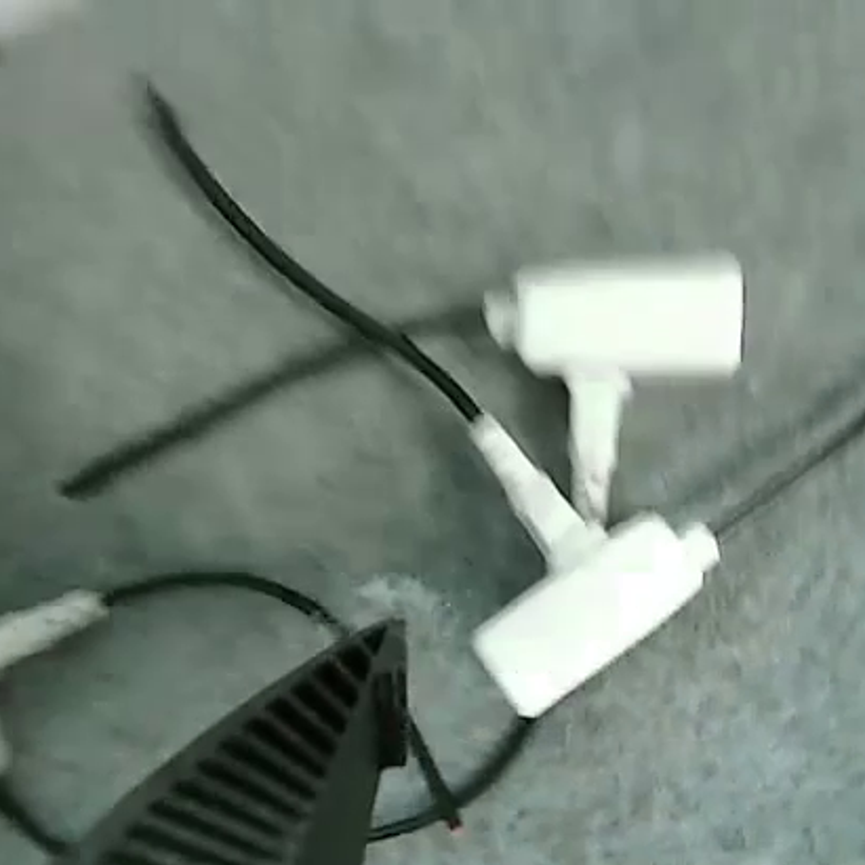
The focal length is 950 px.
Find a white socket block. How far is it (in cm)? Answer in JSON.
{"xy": [621, 590], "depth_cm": 19.3}
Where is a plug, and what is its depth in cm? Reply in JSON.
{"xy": [602, 327], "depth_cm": 20.6}
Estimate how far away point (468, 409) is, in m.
0.23
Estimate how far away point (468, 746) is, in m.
0.23
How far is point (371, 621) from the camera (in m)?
0.24
